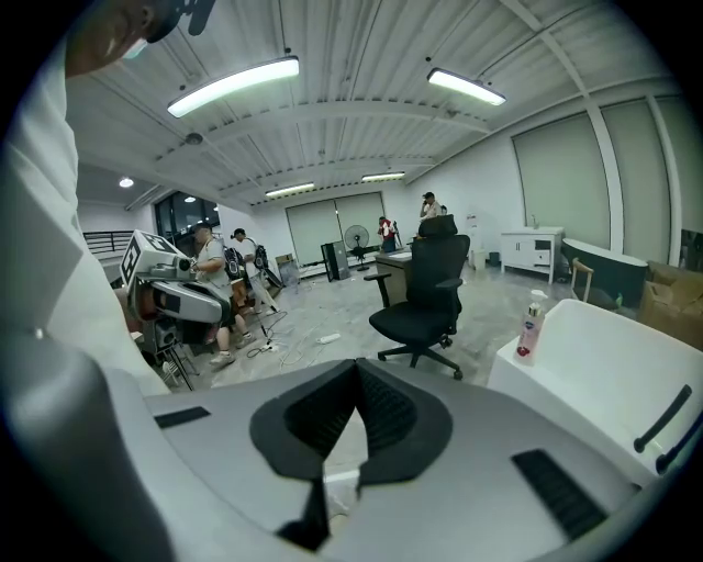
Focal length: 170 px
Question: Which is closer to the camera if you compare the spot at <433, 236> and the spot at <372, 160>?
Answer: spot at <433, 236>

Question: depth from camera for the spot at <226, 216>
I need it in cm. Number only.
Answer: 426

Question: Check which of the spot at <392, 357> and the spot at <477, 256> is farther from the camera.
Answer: spot at <477, 256>

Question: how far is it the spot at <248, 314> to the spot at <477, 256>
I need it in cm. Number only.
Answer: 487

